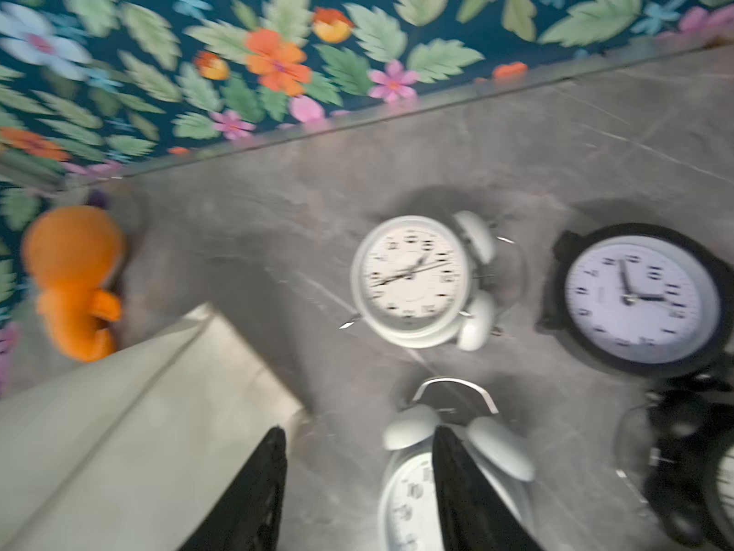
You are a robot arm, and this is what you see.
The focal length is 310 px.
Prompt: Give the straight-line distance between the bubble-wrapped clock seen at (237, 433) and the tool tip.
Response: No bubble-wrapped clock in view, so I can't say.

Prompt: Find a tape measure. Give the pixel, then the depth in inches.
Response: I don't see a tape measure.

